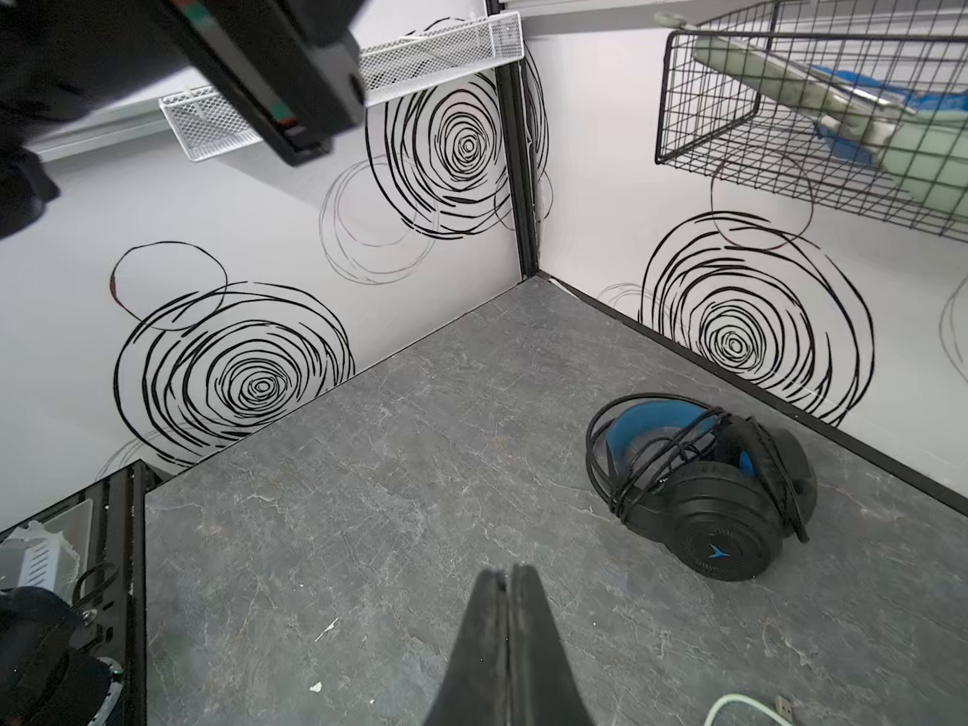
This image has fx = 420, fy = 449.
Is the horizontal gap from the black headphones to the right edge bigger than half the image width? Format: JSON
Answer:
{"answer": "no"}
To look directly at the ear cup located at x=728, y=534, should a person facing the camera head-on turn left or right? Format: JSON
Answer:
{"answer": "left"}
